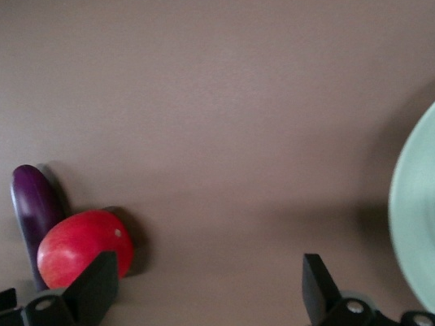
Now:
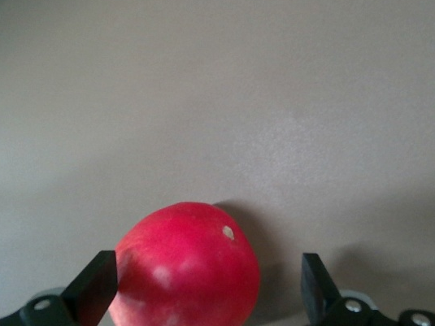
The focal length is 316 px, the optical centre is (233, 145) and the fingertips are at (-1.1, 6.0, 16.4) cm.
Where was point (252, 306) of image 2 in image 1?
[127, 268]
